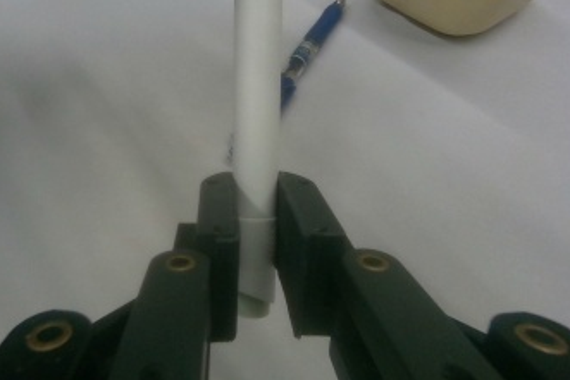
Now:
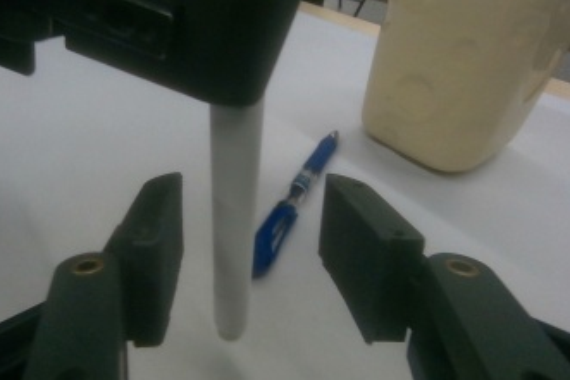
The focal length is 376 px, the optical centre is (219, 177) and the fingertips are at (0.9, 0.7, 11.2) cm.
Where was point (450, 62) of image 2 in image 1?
out of view
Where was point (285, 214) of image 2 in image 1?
[282, 86]
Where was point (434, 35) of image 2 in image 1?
out of view
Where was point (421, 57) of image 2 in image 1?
out of view
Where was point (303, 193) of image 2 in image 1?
[303, 66]
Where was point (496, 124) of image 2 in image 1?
out of view
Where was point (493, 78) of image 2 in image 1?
out of view
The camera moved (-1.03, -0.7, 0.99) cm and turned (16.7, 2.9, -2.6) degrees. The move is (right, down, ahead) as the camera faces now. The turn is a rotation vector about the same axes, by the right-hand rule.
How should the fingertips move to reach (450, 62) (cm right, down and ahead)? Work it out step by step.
Same point in image 1: out of view, so can't triangulate
Depth by eye ≈ 19.7 cm
Right of the camera = (x − centre x) × depth ÷ focal length = (450 − 219) × 19.7 ÷ 376 = 12.1 cm
Down from the camera = (y − centre y) × depth ÷ focal length = (62 − 177) × 19.7 ÷ 376 = -6.0 cm
From the fingertips = (right, down, depth) − fingertips = (12.1, -6.0, 19.7) − (0.9, 0.7, 11.2) = (11.2, -6.7, 8.5) cm
Between the fingers? no
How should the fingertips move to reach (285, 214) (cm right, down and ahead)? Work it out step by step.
Same point in image 1: (282, 86)
Lens distortion: small
Corrected for the turn = (282, 86) rotated by (-16.7, -2.9, 2.6) degrees = (263, 200)
Disparity in x = 263 − 285 = -22 px
Pixels from centre = 263 − 219 = 44 px
Depth = (focal length × move right − pixels from centre × move ahead) ÷ disparity = (376 × (-1.03) − 44 × 0.99) ÷ (-22) = (-387.28 − 43.56) ÷ (-22) = -430.84 ÷ (-22) = 19.6 cm
Right of the camera = (x − centre x) × depth ÷ focal length = (285 − 219) × 19.6 ÷ 376 = 3.4 cm
Down from the camera = (y − centre y) × depth ÷ focal length = (214 − 177) × 19.6 ÷ 376 = 1.9 cm
From the fingertips = (right, down, depth) − fingertips = (3.4, 1.9, 19.6) − (0.9, 0.7, 11.2) = (2.5, 1.2, 8.4) cm
Between the fingers? no
